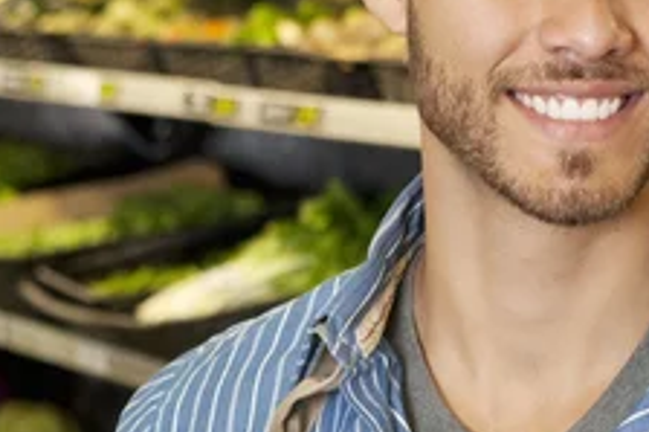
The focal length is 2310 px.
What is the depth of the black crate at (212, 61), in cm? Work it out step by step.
Endpoints: (158, 55), (253, 68)
Physical size ≈ 18.3 cm
Size in pixels = √((253 - 158)² + (68 - 55)²) = 96 px
Depth = focal length · physical size / size in pixels = 2310 · 18.3 / 96 = 440.3 cm
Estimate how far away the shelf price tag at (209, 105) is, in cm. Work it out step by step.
Endpoints: (185, 102), (239, 112)
Physical size ≈ 10.4 cm
Size in pixels = √((239 - 185)² + (112 - 102)²) = 55 px
Depth = focal length · physical size / size in pixels = 2310 · 10.4 / 55 = 436.8 cm
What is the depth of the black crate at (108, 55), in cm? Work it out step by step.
Endpoints: (70, 48), (156, 56)
Physical size ≈ 17.5 cm
Size in pixels = √((156 - 70)² + (56 - 48)²) = 86 px
Depth = focal length · physical size / size in pixels = 2310 · 17.5 / 86 = 470.1 cm
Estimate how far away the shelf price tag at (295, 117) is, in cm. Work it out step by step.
Endpoints: (259, 111), (322, 118)
Physical size ≈ 11.2 cm
Size in pixels = √((322 - 259)² + (118 - 111)²) = 63 px
Depth = focal length · physical size / size in pixels = 2310 · 11.2 / 63 = 410.7 cm
